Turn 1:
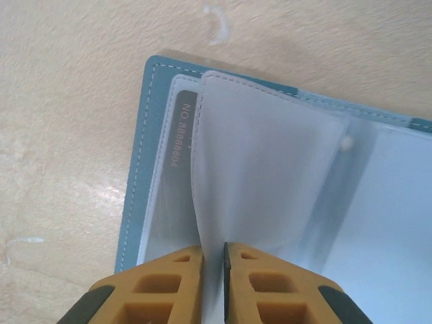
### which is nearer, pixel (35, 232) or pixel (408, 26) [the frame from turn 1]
Between pixel (35, 232) and pixel (408, 26), the one more in the foreground is pixel (408, 26).

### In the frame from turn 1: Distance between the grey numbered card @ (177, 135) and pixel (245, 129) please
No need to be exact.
The actual distance between the grey numbered card @ (177, 135) and pixel (245, 129) is close to 3 cm.

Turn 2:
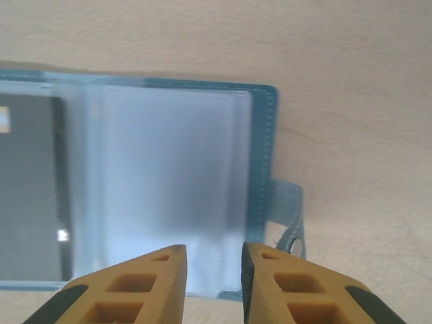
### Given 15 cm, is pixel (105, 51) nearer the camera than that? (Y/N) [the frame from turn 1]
Y

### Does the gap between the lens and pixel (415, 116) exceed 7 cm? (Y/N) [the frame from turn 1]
Y

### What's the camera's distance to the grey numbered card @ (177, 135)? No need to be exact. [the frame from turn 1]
The distance between the lens and the grey numbered card @ (177, 135) is 11 cm.

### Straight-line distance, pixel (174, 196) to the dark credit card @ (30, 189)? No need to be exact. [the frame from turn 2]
distance from pixel (174, 196) to the dark credit card @ (30, 189) is roughly 6 cm

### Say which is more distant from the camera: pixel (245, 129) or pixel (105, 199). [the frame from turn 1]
Between pixel (245, 129) and pixel (105, 199), the one lying at greater depth is pixel (105, 199).

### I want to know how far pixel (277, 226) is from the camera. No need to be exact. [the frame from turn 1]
From where the picture was taken, pixel (277, 226) is about 11 cm away.

